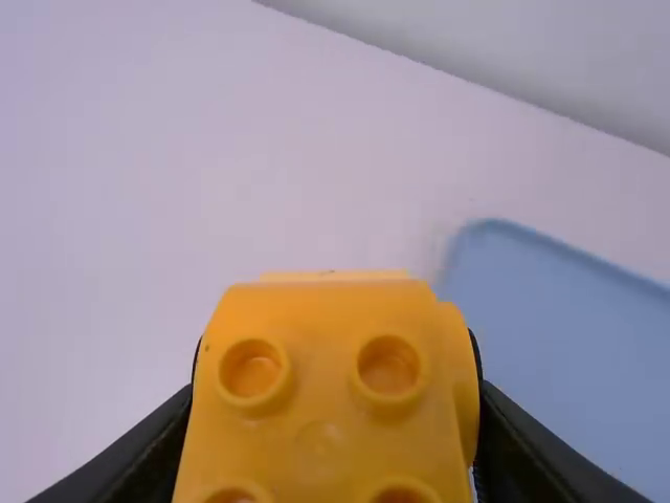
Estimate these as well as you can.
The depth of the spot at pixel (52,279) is 0.24 meters.
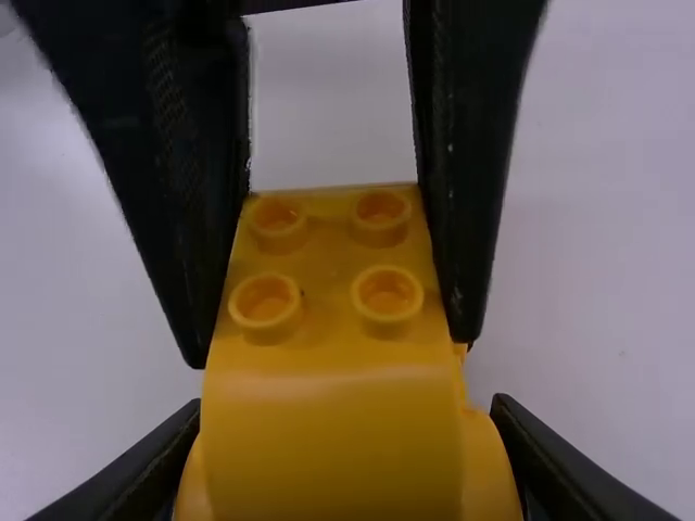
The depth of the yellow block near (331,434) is 0.06 meters.
